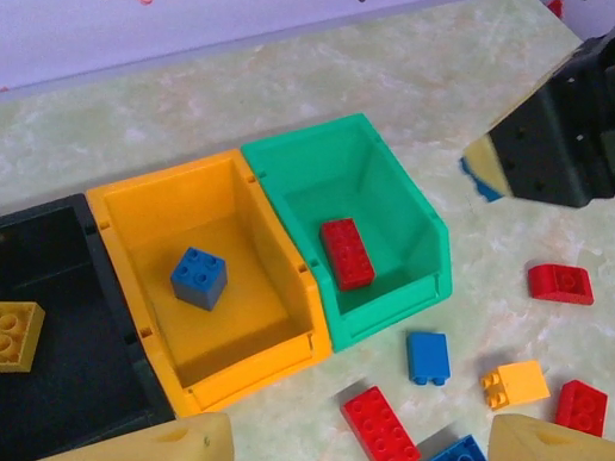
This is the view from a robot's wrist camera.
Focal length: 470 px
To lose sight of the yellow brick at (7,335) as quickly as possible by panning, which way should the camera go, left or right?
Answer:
Right.
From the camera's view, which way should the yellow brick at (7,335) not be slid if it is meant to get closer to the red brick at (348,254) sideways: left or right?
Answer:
Left.
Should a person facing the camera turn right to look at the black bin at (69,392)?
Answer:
Yes.
